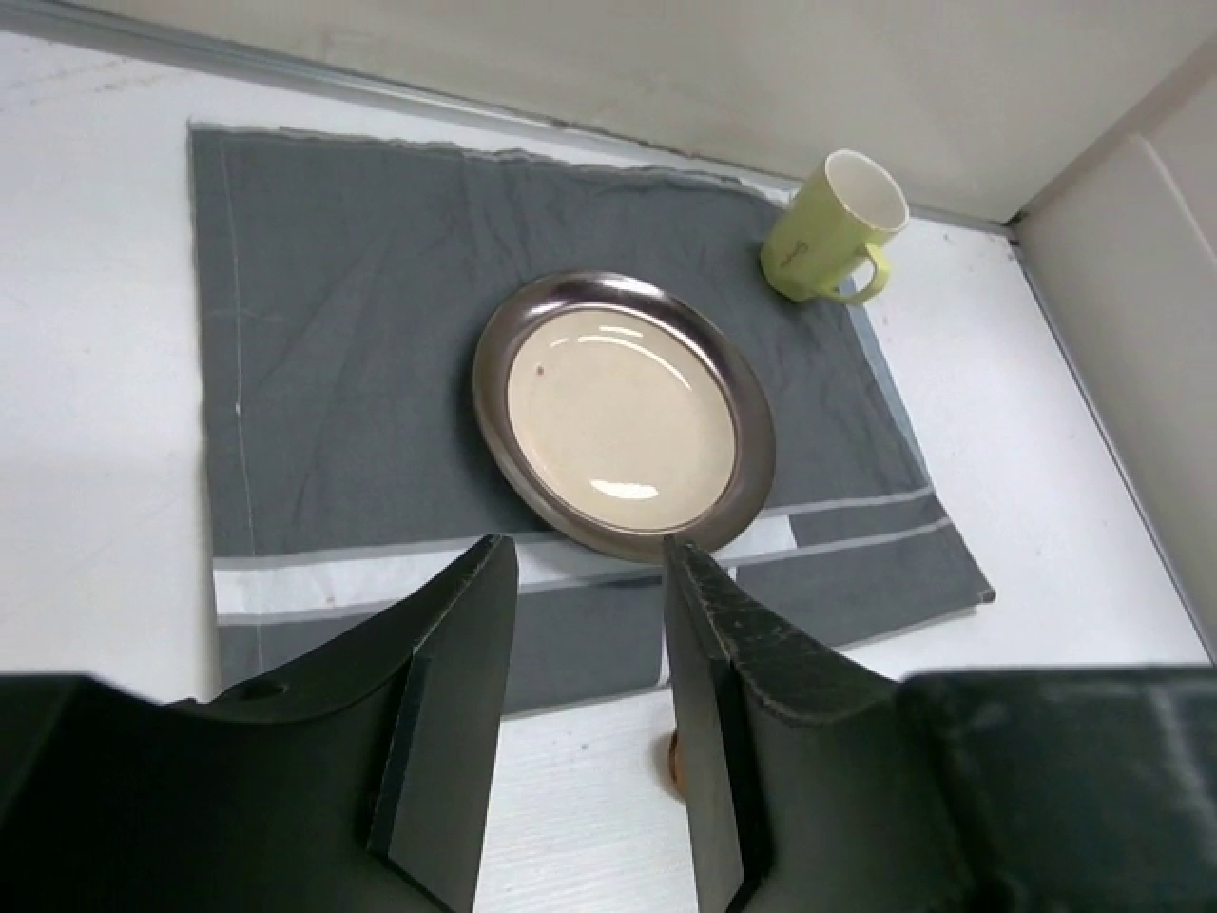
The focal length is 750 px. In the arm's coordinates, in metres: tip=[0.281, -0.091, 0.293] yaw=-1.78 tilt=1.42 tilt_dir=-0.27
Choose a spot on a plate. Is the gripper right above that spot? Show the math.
Plate: at (622, 417)
Where the gripper would land: (388, 750)
Offset right in the image ≈ 0.126 m
Offset up in the image ≈ 0.225 m
Image right, in the arm's axes = (cos(yaw), sin(yaw)) = (cos(-1.78), sin(-1.78)) = (-0.208, -0.978)
Image up, in the arm's axes = (-sin(yaw), cos(yaw)) = (0.978, -0.208)
Move = offset right · image right + offset up · image up = 0.126 · (-0.208, -0.978) + 0.225 · (0.978, -0.208) = (0.194, -0.170) m
Target = tip + move = (0.281, -0.091) + (0.194, -0.170) = (0.475, -0.261) m
Length of the move = √(0.194² + (-0.170)²) = 0.258 m
Lined up (within 0.02 m)? 0.258 ≥ 0.02, so no
